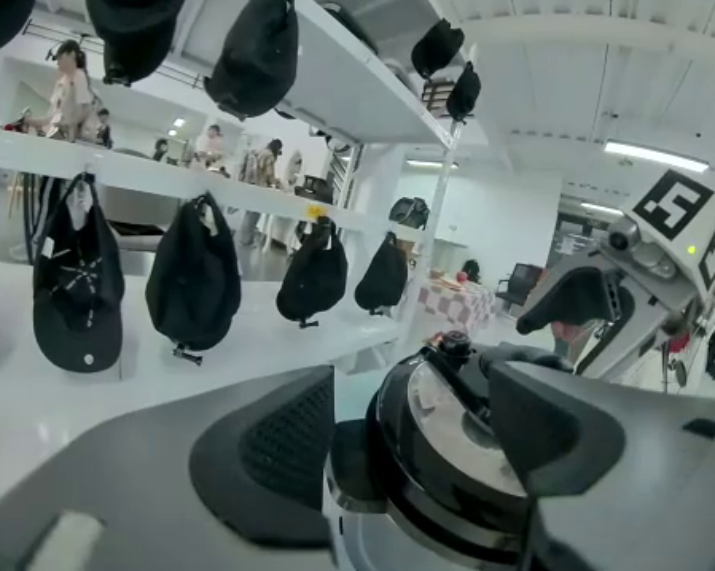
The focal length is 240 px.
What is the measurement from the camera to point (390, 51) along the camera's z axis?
813 mm

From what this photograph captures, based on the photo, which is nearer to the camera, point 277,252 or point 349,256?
point 349,256

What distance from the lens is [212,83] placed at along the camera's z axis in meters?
0.320

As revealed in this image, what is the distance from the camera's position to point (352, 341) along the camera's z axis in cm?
82.0

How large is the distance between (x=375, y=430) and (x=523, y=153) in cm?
446.5

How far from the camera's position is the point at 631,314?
10.8 cm

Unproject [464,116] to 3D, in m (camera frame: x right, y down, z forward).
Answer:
(0.428, -0.717, 0.796)

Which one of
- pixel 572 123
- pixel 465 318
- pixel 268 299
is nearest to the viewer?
pixel 268 299

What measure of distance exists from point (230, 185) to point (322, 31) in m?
0.395

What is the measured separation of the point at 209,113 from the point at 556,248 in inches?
265.67

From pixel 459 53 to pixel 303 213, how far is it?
981mm

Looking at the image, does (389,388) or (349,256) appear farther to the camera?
(349,256)

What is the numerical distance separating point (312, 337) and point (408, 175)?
479.8 cm

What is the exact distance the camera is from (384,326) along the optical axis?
991mm

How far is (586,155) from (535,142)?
2.654ft

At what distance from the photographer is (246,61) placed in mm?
275

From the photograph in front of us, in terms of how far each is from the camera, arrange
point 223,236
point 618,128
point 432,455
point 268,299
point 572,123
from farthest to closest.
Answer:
point 572,123 > point 618,128 > point 268,299 > point 223,236 > point 432,455

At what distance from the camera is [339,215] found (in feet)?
1.964

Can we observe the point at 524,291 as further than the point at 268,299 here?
Yes

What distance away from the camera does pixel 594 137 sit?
1714 millimetres

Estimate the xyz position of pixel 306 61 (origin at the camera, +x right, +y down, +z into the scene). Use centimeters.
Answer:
(-17.8, -60.9, 51.1)

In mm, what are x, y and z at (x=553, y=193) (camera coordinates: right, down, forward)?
(3326, -1535, 3055)

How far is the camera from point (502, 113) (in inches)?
88.71
